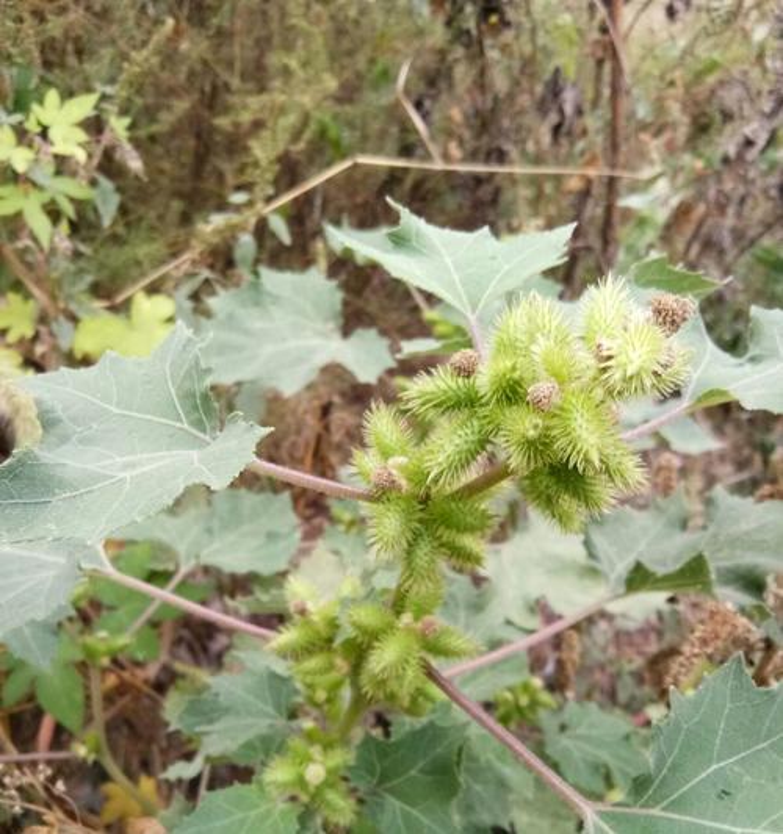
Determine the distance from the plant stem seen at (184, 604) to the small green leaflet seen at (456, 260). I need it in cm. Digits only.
11.2
